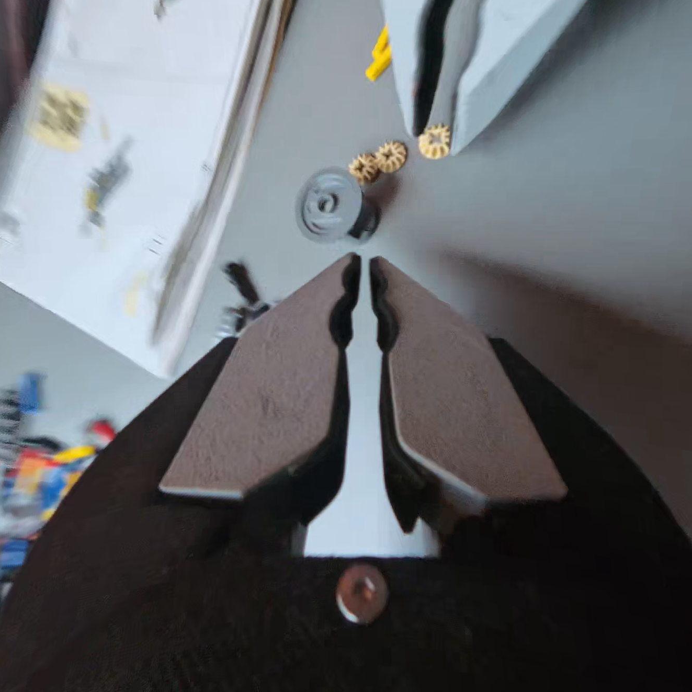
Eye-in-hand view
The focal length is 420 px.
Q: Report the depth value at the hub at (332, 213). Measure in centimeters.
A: 15.1 cm or so.
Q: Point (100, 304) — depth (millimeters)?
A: It's about 243 mm away.
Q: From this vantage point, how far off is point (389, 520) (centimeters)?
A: The depth is 16.2 cm.
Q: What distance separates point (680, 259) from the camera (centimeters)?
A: The depth is 11.9 cm.
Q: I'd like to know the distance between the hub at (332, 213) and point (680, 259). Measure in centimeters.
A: 11.2 cm or so.
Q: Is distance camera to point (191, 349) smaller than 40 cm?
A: Yes
